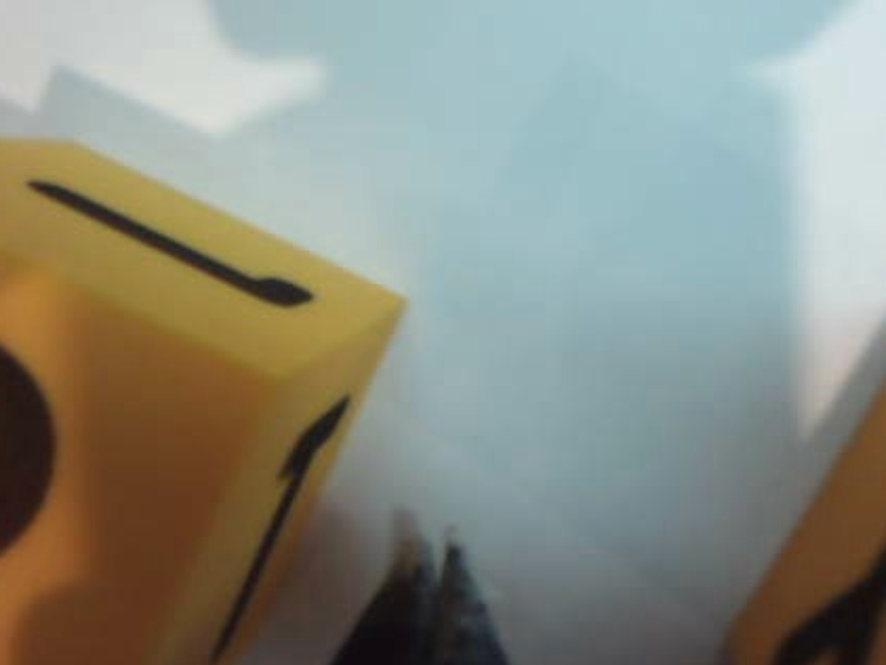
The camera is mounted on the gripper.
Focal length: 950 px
**how much to nudge the hand left or right for the yellow block near 102,384**
Estimate: 0.025m left.

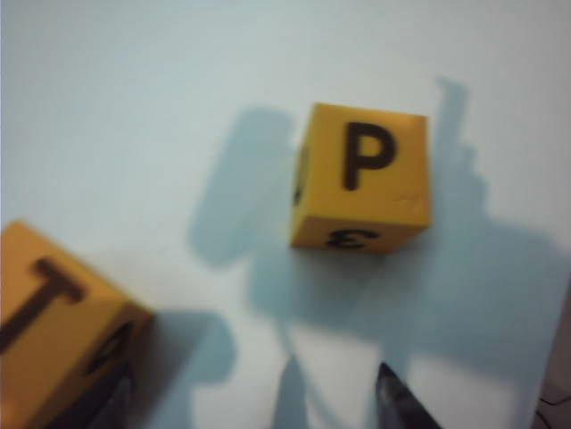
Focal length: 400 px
**how much to nudge the hand left or right for the yellow block near 361,196**
Estimate: 0.035m right.

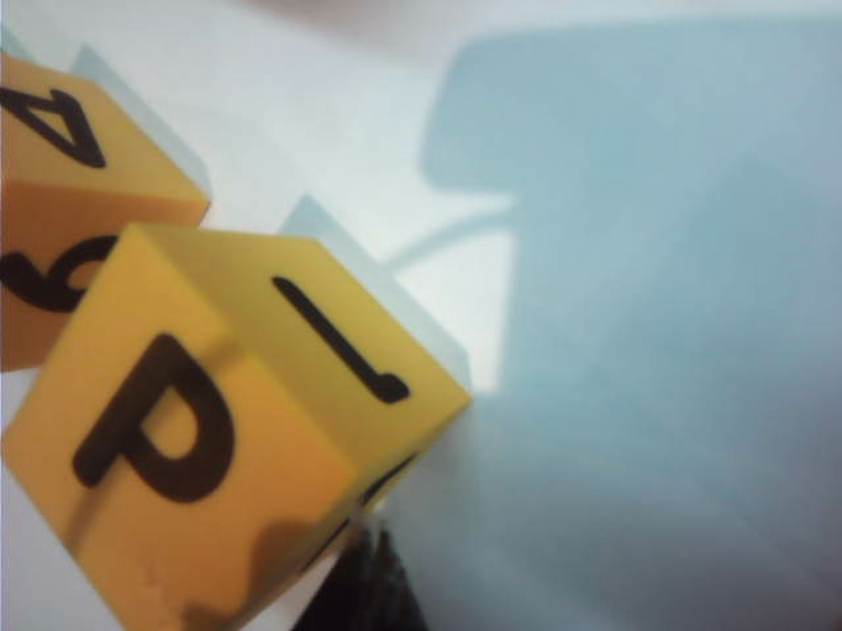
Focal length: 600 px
**how much to nudge the hand left or right for the yellow block near 226,400**
Estimate: 0.019m left.

